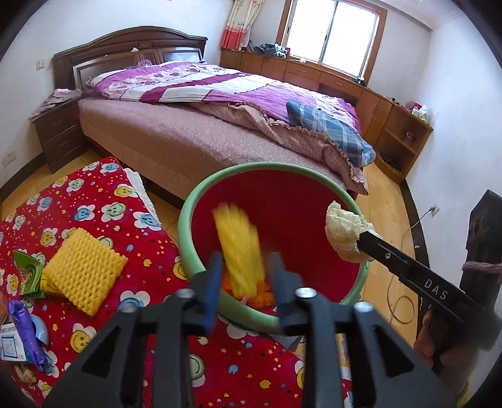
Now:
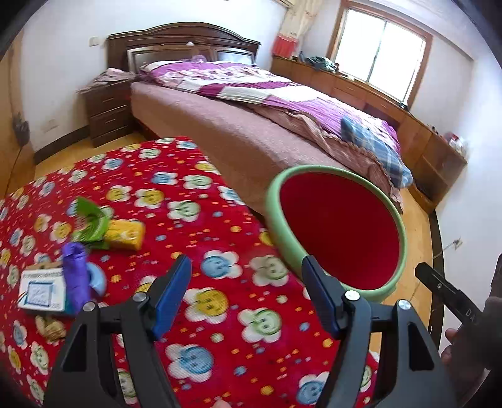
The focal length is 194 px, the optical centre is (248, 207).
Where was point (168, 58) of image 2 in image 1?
[112, 69]
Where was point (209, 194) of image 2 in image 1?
[122, 224]
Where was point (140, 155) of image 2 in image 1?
[67, 189]
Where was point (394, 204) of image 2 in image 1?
[357, 185]
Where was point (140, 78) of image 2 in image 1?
[87, 94]
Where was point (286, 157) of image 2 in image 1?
[230, 154]
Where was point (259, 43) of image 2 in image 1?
[206, 38]
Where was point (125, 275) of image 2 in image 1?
[60, 324]
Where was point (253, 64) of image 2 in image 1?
[200, 61]
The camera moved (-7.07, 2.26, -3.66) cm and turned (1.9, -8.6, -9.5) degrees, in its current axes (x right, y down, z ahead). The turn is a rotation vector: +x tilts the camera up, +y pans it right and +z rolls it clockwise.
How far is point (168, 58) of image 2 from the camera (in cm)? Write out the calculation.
Same point in image 1: (112, 69)
Lens distortion: too large to triangulate
Estimated depth ≈ 134.9 cm
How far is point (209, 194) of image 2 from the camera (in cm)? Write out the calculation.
Same point in image 1: (122, 224)
Lens distortion: too large to triangulate
Estimated depth ≈ 25.5 cm
